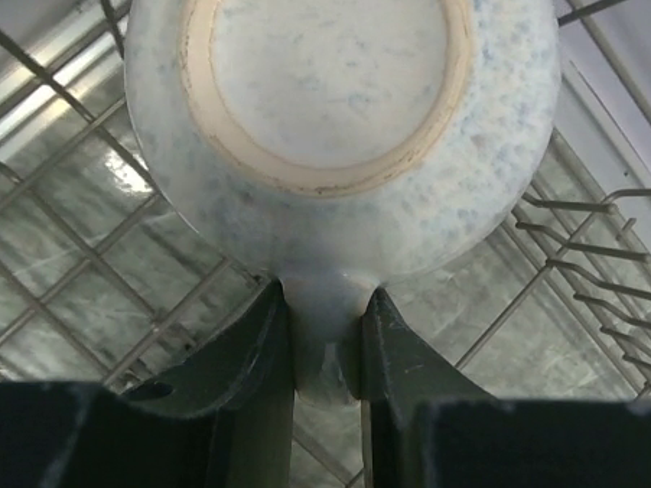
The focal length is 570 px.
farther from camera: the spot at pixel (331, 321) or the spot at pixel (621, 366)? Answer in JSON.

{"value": "spot at pixel (621, 366)"}

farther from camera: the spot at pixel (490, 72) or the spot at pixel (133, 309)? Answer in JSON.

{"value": "spot at pixel (133, 309)"}

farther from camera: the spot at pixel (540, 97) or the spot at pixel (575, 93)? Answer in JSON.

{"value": "spot at pixel (575, 93)"}

